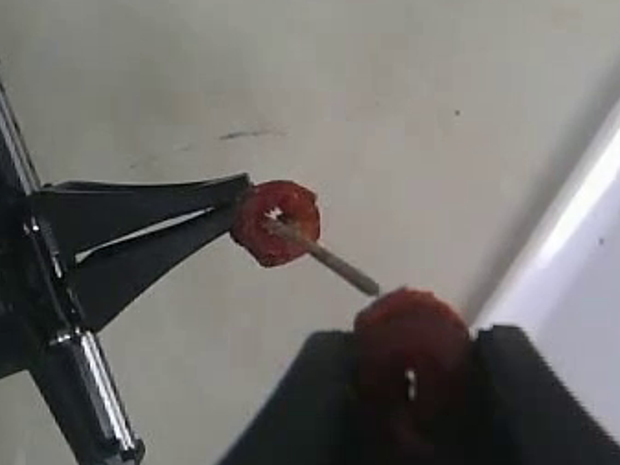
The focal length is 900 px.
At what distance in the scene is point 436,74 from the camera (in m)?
0.379

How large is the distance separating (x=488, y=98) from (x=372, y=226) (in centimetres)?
8.0

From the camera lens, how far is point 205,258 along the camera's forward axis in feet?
1.648

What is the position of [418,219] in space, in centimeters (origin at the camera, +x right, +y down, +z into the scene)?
(4.5, -0.5, 37.3)

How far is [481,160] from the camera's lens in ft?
1.148

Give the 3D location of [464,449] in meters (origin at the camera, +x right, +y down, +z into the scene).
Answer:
(0.018, 0.026, 0.109)

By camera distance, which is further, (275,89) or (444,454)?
(275,89)

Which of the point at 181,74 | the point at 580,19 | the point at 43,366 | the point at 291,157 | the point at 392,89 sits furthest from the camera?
the point at 181,74

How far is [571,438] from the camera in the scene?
8.8cm

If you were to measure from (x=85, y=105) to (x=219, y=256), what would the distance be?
0.235 m

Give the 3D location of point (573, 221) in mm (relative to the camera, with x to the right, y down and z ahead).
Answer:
(89, -3, 303)

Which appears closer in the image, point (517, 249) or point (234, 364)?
point (517, 249)

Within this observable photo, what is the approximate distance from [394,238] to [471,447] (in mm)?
276

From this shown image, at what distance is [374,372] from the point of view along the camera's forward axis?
109mm

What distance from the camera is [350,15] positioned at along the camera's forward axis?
435mm

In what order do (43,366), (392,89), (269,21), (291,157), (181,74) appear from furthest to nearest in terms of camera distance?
1. (181,74)
2. (269,21)
3. (291,157)
4. (392,89)
5. (43,366)

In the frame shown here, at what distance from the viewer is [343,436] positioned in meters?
0.099

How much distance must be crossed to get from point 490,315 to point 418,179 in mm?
77

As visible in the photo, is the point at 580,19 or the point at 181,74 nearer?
the point at 580,19

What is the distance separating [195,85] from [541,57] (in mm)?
264

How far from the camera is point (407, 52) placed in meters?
0.397

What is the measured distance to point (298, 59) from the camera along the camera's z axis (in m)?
0.464
